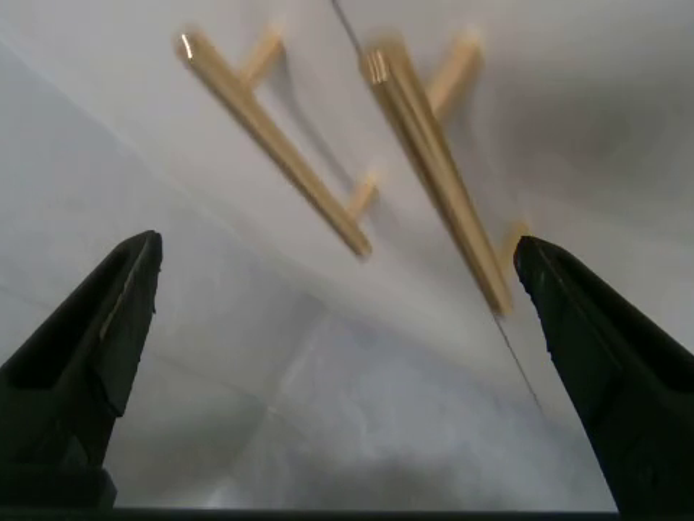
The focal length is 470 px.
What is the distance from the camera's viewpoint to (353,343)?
0.857 meters

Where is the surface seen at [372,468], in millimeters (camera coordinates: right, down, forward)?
(39, 336, 771)

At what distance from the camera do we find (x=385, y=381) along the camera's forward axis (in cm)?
80.5

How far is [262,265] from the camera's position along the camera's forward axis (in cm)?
69.7

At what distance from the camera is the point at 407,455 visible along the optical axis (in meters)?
0.751

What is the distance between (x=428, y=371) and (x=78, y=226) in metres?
0.554

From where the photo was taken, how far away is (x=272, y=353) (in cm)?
78.3

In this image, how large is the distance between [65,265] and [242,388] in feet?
1.246

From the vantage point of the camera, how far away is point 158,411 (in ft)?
2.194

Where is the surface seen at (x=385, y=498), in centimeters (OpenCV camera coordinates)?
(5.8, 37.2, 74.6)

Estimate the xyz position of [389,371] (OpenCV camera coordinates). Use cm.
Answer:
(7.0, 18.7, 80.9)

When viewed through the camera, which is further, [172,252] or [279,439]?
[279,439]

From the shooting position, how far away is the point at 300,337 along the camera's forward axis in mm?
818

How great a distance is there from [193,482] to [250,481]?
0.117m

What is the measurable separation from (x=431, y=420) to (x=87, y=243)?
0.552 metres

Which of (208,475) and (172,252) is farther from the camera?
(208,475)

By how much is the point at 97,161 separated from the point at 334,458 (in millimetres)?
601

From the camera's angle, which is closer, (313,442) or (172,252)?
(172,252)

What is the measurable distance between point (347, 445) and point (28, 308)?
1.774 feet

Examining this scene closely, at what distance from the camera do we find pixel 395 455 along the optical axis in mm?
760

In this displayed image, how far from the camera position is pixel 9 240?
43.7 cm
